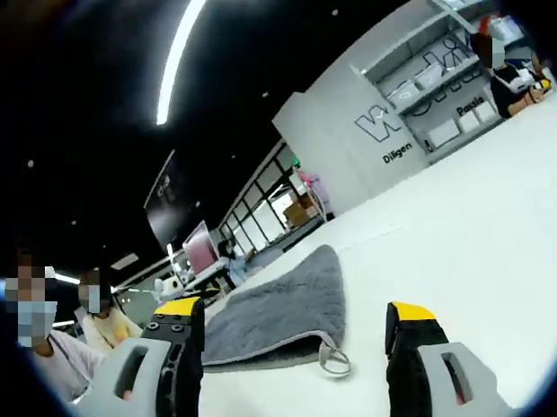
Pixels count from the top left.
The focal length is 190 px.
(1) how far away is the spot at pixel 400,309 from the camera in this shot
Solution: 72 mm.
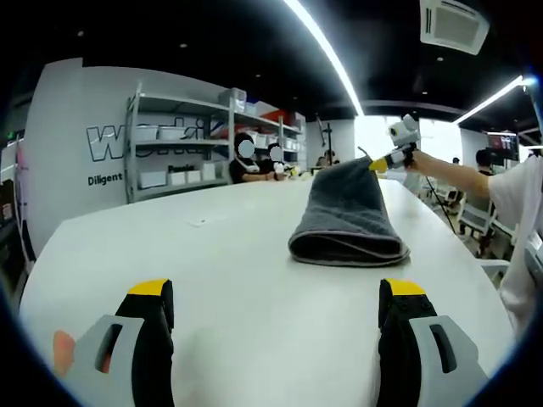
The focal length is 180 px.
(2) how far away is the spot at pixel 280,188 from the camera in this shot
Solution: 1000 mm.
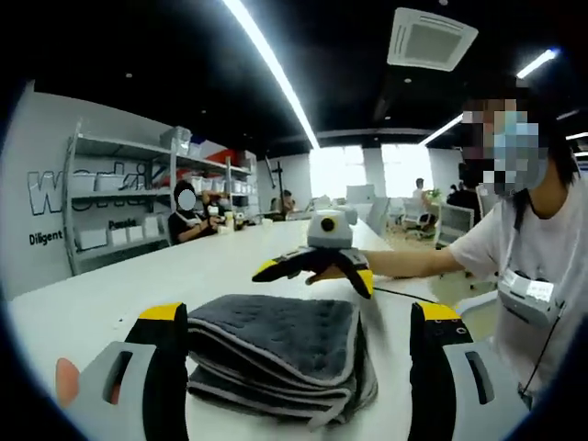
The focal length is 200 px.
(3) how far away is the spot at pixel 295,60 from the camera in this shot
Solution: 1911 mm.
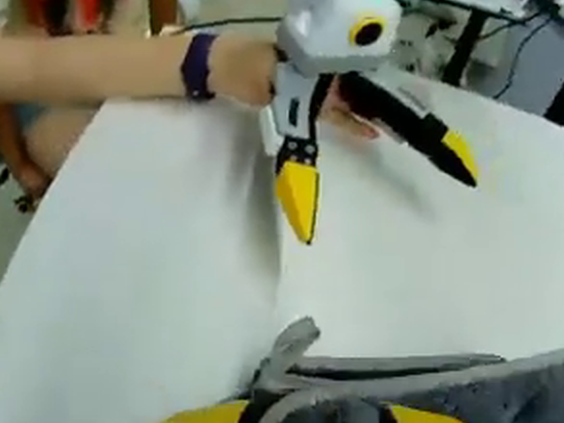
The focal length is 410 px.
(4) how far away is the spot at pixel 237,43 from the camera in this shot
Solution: 341 mm.
